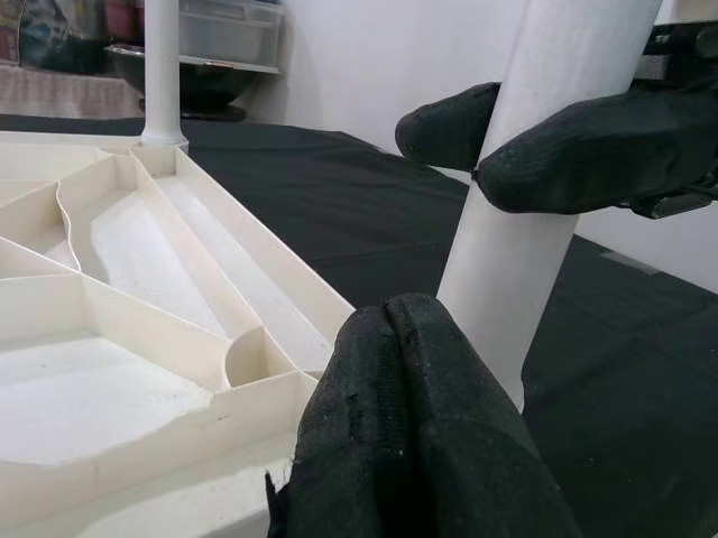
quick check: the point at (561, 233) or the point at (278, 262) closer to cam? point at (561, 233)
Report the depth value at the point at (49, 325). Give it in inches. Just the number. 8.7
Camera distance of the point at (199, 18)? Give it in inches. Just the number. 37.8
What distance separates the point at (324, 410) from the camera? Give it in inches. Just the number. 2.6
What's the depth of the point at (72, 158) in this frame? Give it in inches. Just the number. 16.4
what depth is the point at (590, 82) at
Give it in inches. Just the number. 4.7
